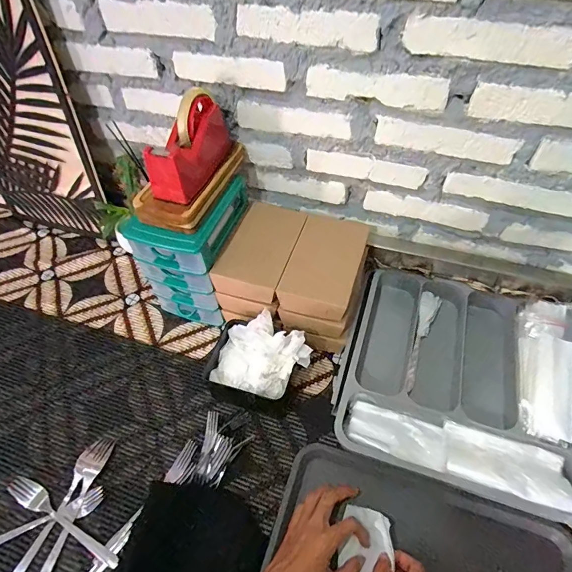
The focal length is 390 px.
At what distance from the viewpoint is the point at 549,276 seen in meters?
0.64

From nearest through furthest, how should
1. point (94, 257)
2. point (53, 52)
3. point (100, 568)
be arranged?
point (100, 568), point (53, 52), point (94, 257)

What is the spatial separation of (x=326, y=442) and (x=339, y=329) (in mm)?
169

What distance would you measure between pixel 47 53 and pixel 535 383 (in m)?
0.90

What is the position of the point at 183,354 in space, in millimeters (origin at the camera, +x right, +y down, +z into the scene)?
(-180, 121, 678)

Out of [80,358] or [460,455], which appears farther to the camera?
[80,358]

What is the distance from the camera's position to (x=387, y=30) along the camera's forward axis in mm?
477

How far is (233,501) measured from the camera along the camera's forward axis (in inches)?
21.02

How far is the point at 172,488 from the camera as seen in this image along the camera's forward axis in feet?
1.76

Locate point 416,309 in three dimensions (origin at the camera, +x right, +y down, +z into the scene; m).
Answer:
(0.229, 0.041, 0.679)

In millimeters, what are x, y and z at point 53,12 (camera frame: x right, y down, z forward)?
(-360, -422, 592)

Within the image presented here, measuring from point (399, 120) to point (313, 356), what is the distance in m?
0.39

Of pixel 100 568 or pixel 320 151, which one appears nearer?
pixel 100 568

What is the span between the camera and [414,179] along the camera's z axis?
2.013 ft

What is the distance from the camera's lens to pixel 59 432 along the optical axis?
604mm

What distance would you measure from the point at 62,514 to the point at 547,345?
2.393 ft

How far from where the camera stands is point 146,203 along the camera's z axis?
56.9 cm

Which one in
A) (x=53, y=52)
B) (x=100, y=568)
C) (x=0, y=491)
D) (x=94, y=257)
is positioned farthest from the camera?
(x=94, y=257)

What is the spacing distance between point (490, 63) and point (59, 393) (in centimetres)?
79.5

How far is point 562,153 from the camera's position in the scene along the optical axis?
1.674 ft

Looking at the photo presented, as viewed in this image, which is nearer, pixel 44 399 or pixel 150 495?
pixel 150 495

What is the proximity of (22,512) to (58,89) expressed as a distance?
2.146 ft

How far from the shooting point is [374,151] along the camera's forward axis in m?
0.60
